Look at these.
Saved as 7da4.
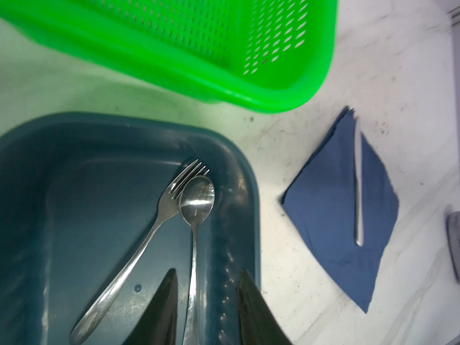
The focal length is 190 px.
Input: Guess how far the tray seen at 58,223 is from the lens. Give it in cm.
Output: 13.7
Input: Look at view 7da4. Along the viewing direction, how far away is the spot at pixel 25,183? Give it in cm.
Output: 10.8
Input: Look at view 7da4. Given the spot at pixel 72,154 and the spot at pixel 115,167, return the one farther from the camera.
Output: spot at pixel 115,167
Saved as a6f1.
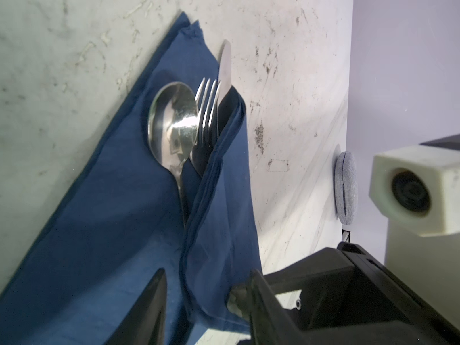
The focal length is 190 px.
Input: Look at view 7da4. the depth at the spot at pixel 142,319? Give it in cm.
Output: 6.3
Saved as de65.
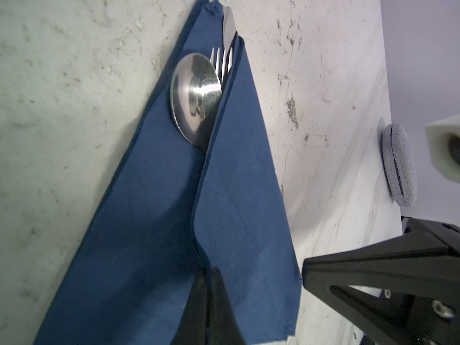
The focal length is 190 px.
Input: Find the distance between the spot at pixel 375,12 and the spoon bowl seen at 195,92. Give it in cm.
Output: 42.9
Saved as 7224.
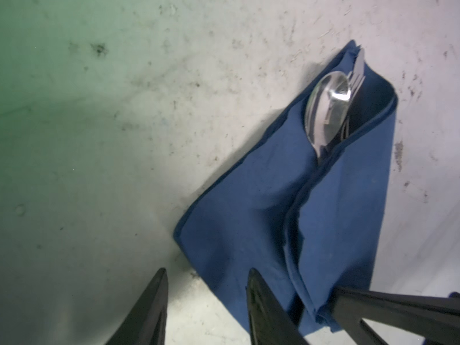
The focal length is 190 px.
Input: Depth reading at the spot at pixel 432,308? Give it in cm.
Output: 13.2
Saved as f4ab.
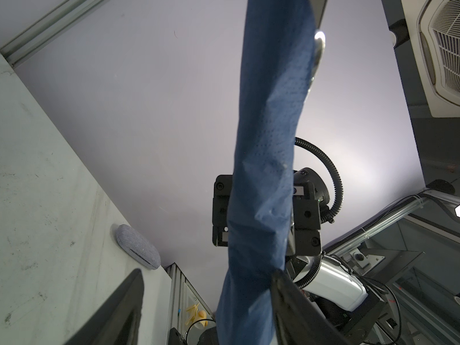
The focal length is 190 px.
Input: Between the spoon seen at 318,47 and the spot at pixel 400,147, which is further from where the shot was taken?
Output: spot at pixel 400,147
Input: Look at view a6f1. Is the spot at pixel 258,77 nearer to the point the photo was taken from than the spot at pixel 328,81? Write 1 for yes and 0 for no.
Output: 1
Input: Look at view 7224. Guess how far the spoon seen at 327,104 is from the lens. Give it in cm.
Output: 13.8
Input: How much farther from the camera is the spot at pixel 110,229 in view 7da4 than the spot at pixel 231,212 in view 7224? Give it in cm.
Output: 3.9
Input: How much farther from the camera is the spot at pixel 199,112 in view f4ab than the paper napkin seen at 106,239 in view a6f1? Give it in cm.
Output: 48.6
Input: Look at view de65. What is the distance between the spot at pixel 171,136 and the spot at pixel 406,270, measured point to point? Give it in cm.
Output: 14.5
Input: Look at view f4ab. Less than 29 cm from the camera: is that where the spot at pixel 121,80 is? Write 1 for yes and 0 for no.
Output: 0
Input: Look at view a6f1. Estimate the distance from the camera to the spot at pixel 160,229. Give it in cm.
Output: 11.5
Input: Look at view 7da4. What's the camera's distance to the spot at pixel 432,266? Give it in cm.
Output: 43.2
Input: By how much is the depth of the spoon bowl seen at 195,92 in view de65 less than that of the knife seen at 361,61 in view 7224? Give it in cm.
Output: 5.7
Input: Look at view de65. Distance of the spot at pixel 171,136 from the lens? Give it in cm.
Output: 10.3
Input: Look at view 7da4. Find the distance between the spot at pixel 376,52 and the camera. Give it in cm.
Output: 37.5
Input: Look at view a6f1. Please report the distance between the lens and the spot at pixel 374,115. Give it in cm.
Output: 46.9
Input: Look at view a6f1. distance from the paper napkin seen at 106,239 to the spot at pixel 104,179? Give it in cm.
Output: 2.9
